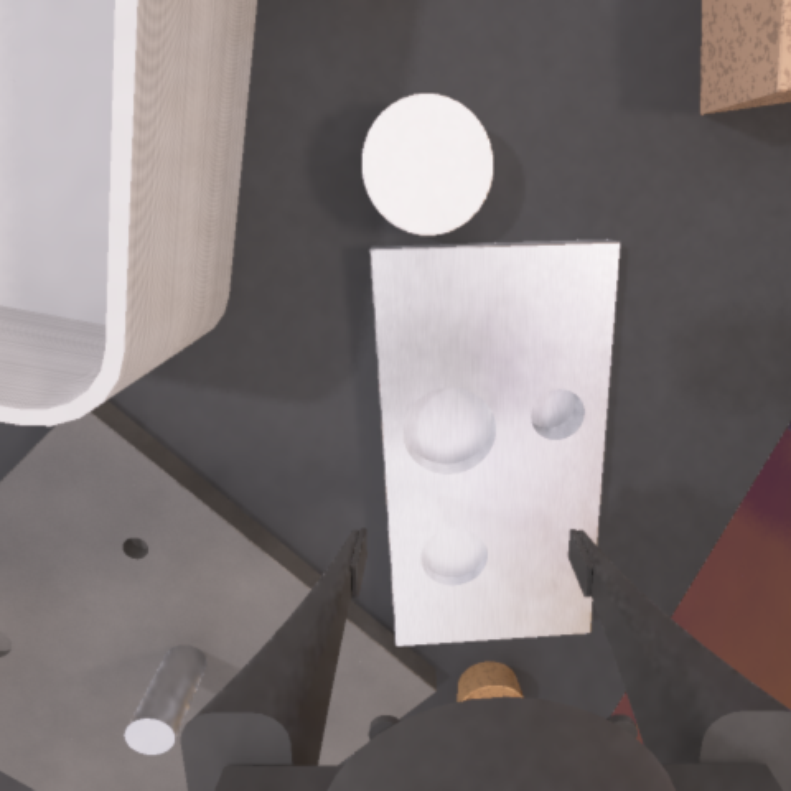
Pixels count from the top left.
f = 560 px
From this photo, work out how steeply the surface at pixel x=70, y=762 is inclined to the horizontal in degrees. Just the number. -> 0
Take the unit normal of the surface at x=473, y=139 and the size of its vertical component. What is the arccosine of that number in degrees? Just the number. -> 0
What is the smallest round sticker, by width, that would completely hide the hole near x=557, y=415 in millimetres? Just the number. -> 21
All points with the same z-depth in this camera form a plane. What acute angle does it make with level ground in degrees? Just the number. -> 19
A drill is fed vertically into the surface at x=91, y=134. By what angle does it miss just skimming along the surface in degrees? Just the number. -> 90
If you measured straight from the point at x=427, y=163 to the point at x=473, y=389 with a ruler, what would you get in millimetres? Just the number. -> 79
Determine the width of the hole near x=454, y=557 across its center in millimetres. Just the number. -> 27
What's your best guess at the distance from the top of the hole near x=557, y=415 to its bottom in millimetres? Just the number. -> 12
